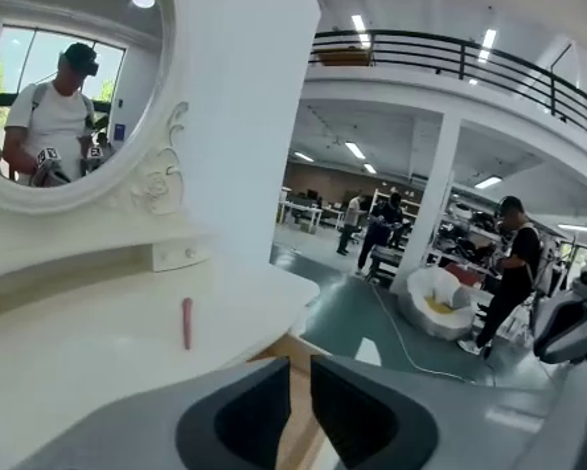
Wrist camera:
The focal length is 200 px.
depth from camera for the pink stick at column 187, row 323 Roughly 1.0 ft
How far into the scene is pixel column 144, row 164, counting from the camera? Roughly 1.4 ft
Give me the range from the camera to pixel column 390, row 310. Roughly 7.2 ft
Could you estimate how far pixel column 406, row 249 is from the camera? Roughly 8.3 ft
